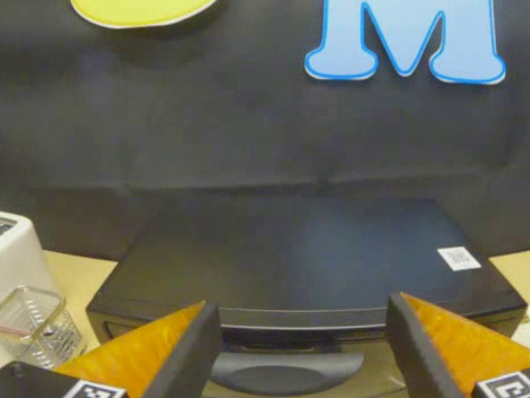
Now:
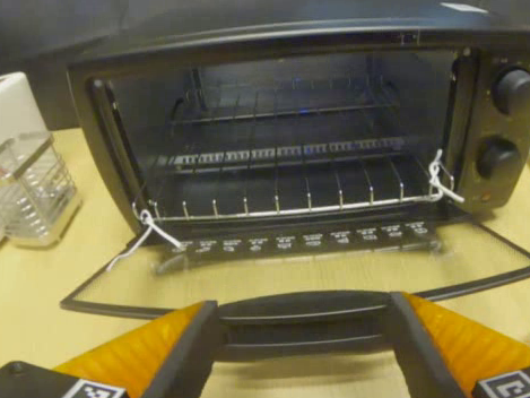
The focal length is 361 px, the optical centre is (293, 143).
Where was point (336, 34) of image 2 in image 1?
[329, 332]
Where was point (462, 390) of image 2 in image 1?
on the gripper
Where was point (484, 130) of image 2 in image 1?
hidden
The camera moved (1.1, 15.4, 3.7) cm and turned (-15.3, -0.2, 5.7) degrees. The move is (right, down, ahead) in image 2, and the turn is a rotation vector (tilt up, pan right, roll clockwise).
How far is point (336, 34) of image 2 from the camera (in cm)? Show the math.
Same point in image 1: (329, 332)
Lens distortion: too large to triangulate
Estimated depth ≈ 20.4 cm
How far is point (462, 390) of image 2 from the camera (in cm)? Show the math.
Same point in image 1: it moves with the camera, so can't triangulate
Estimated depth ≈ 6.6 cm
